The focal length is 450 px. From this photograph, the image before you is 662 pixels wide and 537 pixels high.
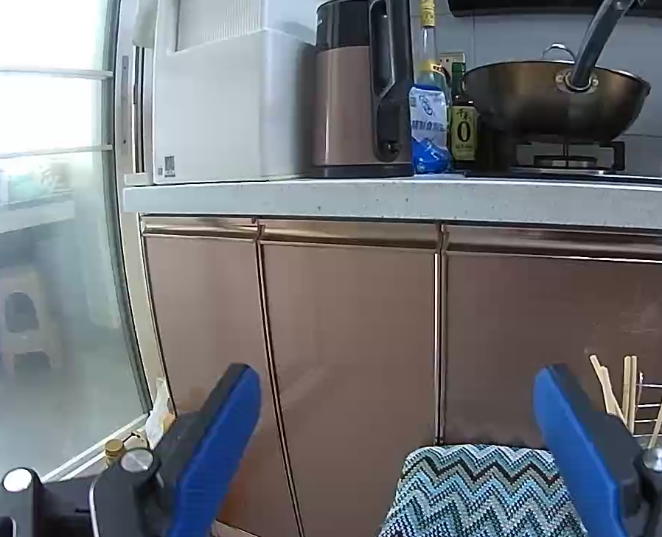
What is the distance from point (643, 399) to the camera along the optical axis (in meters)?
0.44

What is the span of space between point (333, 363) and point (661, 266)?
1.438 ft

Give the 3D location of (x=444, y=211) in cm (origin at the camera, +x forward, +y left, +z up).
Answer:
(49.3, -12.7, 6.4)

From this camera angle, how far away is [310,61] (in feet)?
2.07

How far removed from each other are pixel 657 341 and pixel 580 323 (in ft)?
0.33

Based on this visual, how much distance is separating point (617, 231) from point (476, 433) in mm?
315

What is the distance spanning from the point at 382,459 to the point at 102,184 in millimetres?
805

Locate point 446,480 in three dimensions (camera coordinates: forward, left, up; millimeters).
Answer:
(476, -126, -250)

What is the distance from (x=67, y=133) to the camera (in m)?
0.81

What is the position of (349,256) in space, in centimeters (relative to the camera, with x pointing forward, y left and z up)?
(56.9, -2.3, 1.5)

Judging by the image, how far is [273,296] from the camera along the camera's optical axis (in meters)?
0.64

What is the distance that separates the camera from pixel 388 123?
0.56 m

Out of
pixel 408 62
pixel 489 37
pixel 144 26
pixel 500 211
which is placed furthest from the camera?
pixel 489 37

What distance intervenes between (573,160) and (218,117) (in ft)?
1.83

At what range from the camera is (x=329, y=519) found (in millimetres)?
720

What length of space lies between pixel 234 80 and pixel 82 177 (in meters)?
0.50

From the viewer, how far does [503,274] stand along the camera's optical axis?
484 mm

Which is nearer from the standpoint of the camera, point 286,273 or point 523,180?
point 523,180

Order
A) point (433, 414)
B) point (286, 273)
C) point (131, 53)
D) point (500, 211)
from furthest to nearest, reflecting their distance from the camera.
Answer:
point (131, 53)
point (286, 273)
point (433, 414)
point (500, 211)

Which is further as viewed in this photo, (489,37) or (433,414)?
(489,37)

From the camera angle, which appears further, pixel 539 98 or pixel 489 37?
pixel 489 37

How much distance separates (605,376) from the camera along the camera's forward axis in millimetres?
350

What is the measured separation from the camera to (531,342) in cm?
48.8
